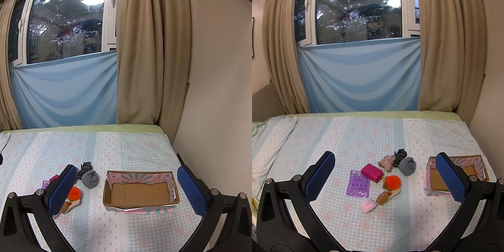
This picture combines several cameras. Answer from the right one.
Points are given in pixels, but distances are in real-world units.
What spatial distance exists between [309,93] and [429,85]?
119.3cm

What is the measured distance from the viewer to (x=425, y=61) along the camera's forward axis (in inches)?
29.65

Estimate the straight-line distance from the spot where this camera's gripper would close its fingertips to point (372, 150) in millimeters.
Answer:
629

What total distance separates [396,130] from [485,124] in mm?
773

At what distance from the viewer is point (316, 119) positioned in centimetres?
111.8

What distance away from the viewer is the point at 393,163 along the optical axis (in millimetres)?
608

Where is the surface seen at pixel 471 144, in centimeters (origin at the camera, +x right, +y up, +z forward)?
(65.9, -14.0, 64.5)

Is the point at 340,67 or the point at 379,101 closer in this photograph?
the point at 340,67

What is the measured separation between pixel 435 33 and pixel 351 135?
0.964 meters

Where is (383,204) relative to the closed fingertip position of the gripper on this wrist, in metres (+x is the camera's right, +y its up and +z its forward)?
(0.009, -0.325, 0.326)

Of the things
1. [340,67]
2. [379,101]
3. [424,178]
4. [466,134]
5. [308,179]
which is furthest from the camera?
[379,101]

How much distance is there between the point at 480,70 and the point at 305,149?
60.19 inches

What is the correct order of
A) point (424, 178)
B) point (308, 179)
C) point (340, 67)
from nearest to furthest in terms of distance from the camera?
point (308, 179) → point (424, 178) → point (340, 67)

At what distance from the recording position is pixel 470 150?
61.5cm

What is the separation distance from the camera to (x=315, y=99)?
1.159 metres

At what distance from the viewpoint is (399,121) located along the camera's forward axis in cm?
96.9

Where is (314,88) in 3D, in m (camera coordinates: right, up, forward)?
(-0.673, 0.380, 1.085)

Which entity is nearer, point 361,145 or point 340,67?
point 361,145

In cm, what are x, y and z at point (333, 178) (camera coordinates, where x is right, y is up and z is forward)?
(-25.5, -29.5, 59.6)

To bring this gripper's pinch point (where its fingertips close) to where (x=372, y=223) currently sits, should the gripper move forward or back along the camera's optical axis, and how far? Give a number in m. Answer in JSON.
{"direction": "forward", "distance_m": 0.258}

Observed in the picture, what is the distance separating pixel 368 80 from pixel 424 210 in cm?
105.2

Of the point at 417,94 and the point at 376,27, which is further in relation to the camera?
the point at 417,94

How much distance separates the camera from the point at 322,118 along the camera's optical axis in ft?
3.646

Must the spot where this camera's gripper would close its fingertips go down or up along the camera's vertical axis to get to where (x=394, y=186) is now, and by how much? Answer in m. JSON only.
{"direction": "down", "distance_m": 0.245}

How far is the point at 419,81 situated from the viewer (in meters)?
0.999

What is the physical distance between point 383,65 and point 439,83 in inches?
19.46

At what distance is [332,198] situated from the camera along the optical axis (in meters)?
0.496
